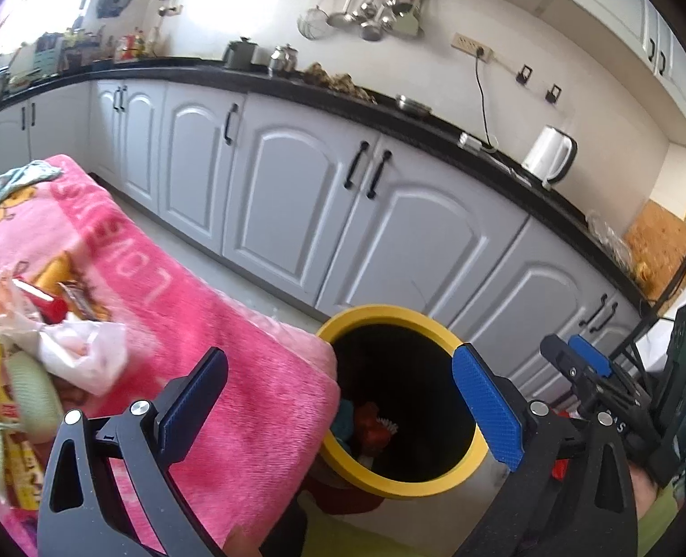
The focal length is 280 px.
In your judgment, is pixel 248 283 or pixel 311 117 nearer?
pixel 311 117

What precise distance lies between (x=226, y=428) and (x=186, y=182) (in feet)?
3.107

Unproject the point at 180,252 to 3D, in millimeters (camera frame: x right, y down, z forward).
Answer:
(-683, -107, 1016)

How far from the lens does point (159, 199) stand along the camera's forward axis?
0.951 meters

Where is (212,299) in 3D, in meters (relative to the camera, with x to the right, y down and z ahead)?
(-0.128, 0.021, 0.249)

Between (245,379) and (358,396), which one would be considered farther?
(358,396)

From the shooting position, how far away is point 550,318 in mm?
626

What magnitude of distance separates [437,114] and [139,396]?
121.0 centimetres

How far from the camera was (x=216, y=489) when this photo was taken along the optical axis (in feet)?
0.432

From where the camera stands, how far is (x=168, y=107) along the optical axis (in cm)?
69.9

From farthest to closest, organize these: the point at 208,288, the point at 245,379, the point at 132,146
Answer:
1. the point at 132,146
2. the point at 208,288
3. the point at 245,379

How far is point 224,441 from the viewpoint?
159 millimetres

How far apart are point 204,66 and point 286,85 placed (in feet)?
2.462

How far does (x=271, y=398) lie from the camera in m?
0.202

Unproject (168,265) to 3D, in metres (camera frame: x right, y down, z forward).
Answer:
(-0.192, -0.014, 0.261)

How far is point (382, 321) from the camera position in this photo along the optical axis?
0.402 m

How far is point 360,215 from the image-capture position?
694 millimetres

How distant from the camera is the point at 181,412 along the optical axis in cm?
6.7

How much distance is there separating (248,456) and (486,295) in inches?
27.27

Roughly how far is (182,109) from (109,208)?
0.668 meters

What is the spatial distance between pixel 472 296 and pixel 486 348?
0.204m

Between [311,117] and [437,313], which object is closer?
[311,117]

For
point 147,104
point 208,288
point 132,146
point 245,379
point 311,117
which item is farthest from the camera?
point 132,146
